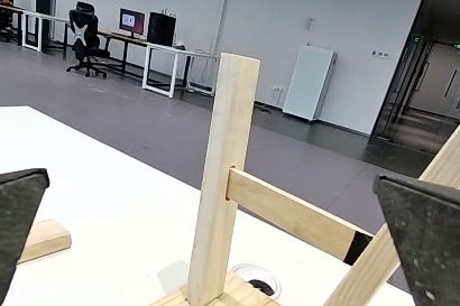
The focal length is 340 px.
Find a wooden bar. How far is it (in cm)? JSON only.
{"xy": [323, 230], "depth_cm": 23.8}
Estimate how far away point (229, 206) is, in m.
0.290
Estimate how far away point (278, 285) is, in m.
0.380
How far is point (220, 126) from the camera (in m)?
0.264
